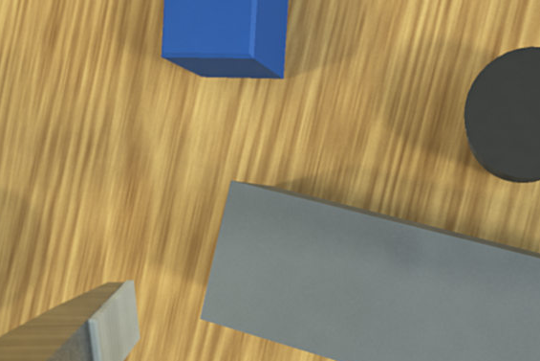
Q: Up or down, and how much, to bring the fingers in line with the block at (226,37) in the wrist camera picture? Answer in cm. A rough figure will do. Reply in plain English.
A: Should be 6 centimetres up.
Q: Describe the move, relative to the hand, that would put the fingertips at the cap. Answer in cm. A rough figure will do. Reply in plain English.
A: 6 centimetres right, 4 centimetres up and 6 centimetres forward, gripper frame.
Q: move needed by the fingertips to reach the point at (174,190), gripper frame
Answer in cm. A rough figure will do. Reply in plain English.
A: 7 centimetres left, 0 centimetres up and 11 centimetres forward to get there.
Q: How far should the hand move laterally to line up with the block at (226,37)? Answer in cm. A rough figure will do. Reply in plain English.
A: My estimate is 4 centimetres left.
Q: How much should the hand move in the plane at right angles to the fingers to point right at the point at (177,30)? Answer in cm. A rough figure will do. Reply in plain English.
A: Needs 6 centimetres left and 6 centimetres up to point at the point at (177,30).
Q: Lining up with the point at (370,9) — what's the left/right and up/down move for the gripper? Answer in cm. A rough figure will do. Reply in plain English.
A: Just 1 centimetre right and 7 centimetres up.
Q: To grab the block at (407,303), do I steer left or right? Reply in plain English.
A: Easy: right.
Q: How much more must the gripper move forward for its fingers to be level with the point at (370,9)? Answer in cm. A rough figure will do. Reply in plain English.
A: Estimated 11 centimetres.
